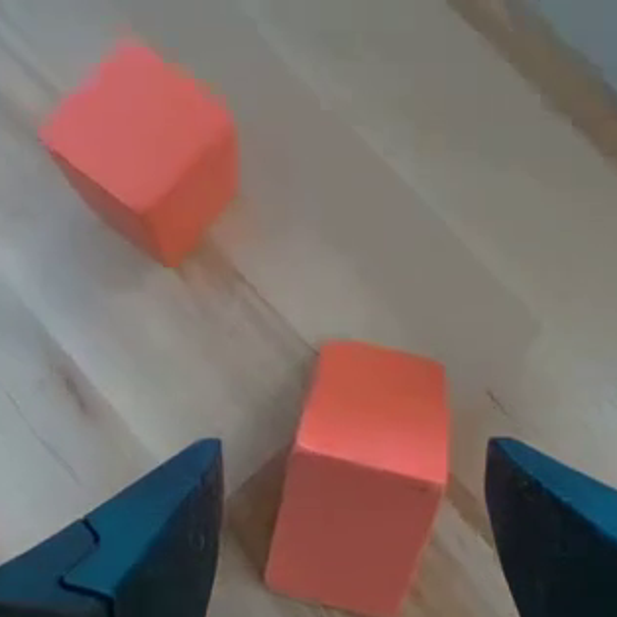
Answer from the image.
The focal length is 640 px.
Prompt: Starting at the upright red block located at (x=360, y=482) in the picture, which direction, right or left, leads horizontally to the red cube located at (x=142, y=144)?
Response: left

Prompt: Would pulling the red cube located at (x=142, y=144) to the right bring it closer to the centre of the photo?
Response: yes

